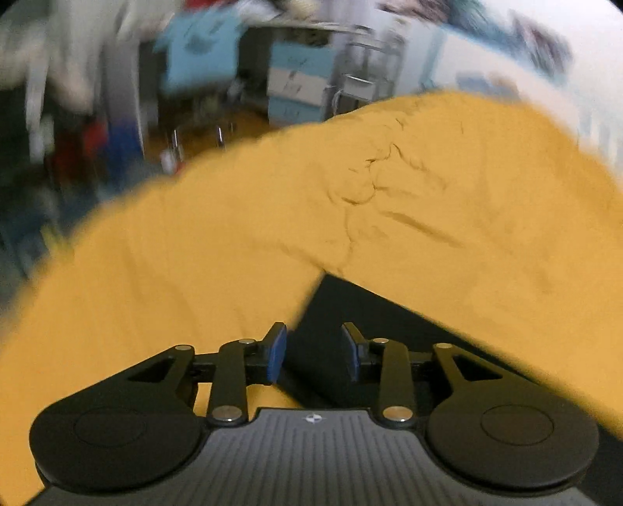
<question>Where along the depth axis is the point at (150, 152), counting from the camera? Reply in plain English.</question>
<answer>Judging by eye, the point at (150, 152) is 1526 mm from the camera.</answer>
<question>Need depth of the point at (258, 36) from the camera. Reply in plain English.</question>
<answer>The point at (258, 36) sits 1438 mm from the camera.</answer>
<question>What's the depth to the point at (383, 323)? Reply in plain English.</question>
<answer>From the lens, the point at (383, 323) is about 252 mm away.</answer>
<question>Compare the depth of the point at (218, 196) and the point at (203, 441). Which is farther? Reply in plain English.</question>
<answer>Of the point at (218, 196) and the point at (203, 441), the one with the larger depth is the point at (218, 196).</answer>
<question>Estimate the camera's range to the point at (549, 315). Reply in plain English.</question>
<answer>The z-distance from the camera to the point at (549, 315) is 326 mm.</answer>
<question>Less than 650 mm between the lens and the point at (534, 302)? Answer yes or no.</question>
<answer>Yes.</answer>
